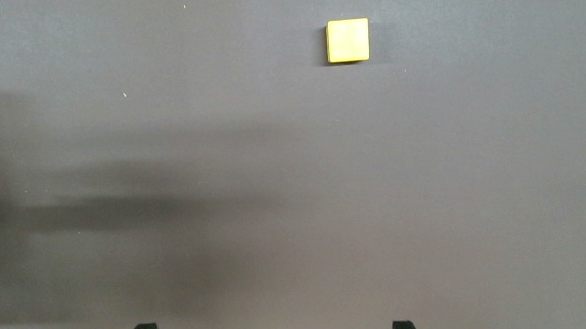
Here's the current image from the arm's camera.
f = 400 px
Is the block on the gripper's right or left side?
right

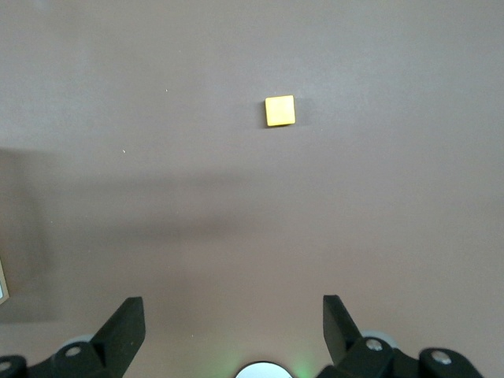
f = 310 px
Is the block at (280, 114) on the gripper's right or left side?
right

